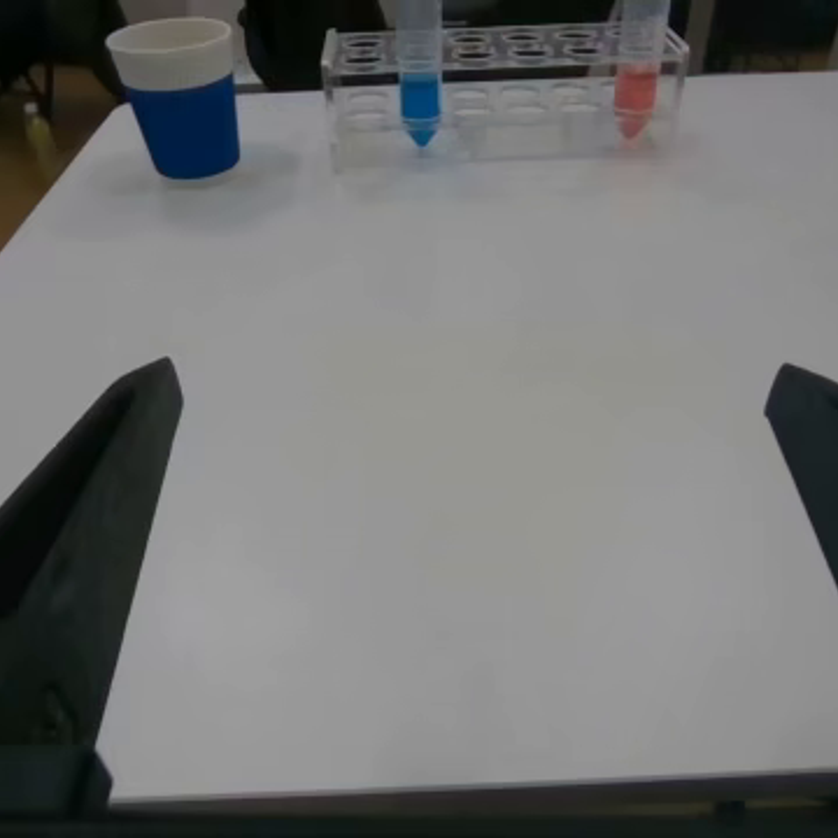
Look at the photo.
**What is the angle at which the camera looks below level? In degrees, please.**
43

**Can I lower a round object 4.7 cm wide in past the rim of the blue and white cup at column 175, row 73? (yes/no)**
yes

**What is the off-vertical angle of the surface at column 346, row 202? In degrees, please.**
90

